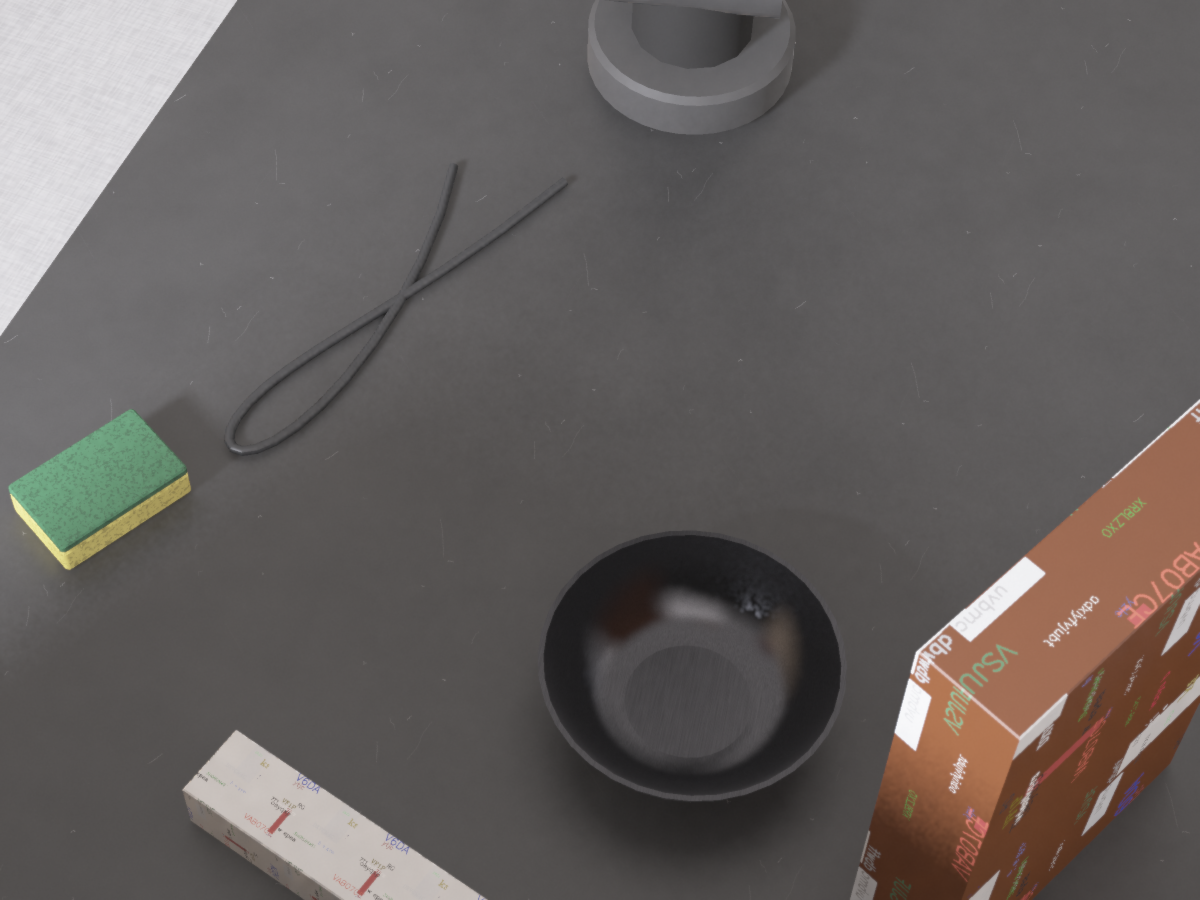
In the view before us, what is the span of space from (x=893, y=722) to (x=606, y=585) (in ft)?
0.568

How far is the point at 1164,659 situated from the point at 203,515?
56.1 cm

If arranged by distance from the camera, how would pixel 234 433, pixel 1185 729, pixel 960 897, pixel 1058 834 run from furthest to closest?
pixel 234 433, pixel 1185 729, pixel 1058 834, pixel 960 897

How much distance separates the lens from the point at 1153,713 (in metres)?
1.138

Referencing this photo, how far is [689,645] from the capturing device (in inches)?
51.35

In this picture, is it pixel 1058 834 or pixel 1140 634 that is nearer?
pixel 1140 634

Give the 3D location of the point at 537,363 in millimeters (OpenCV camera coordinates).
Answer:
(-38, -52, 1417)

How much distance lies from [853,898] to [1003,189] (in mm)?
525

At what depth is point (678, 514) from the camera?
1358mm

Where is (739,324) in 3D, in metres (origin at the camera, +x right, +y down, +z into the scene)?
(0.085, -0.076, 1.437)

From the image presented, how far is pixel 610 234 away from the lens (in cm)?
147.5

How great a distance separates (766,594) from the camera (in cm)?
129.6

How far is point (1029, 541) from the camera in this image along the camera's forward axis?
1.353 meters

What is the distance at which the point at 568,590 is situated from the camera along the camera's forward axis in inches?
50.07

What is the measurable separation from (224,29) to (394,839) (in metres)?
0.620

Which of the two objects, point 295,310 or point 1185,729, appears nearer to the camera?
point 1185,729

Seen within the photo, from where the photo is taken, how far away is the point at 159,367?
1409 millimetres
